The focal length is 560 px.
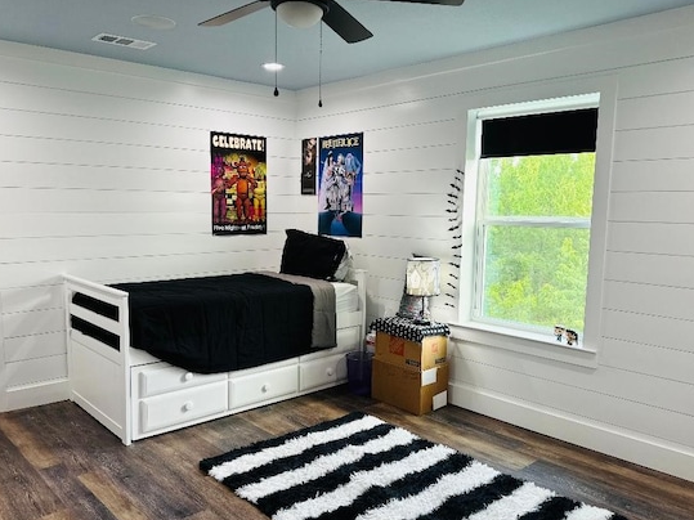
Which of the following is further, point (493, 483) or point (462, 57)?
point (462, 57)

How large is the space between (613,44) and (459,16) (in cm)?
87

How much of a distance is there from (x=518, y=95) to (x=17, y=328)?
3597mm

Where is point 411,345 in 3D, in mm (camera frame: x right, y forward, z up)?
(430, 3759, -574)

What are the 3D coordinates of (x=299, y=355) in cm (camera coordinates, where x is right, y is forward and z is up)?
(-35, 404, -70)

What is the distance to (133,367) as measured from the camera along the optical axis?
10.5 feet

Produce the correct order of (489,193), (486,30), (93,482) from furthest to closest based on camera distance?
(489,193) > (486,30) > (93,482)

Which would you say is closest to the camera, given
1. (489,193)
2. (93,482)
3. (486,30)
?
(93,482)

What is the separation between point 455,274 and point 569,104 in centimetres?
129

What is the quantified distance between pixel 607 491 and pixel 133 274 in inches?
133

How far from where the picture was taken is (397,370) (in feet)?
12.7

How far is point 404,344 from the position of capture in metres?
3.80

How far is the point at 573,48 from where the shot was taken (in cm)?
328

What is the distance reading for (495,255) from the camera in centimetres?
386

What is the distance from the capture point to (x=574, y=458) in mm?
3188

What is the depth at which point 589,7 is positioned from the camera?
2860 millimetres

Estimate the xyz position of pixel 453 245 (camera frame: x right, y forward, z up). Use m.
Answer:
(0.74, 3.94, 0.10)

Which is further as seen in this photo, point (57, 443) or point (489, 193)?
point (489, 193)

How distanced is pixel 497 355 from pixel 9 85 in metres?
3.62

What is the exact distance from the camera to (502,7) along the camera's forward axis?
286cm

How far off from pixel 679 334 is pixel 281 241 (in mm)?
3180

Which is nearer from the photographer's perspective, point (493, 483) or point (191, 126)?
point (493, 483)

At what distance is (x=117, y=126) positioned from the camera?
4.03 meters
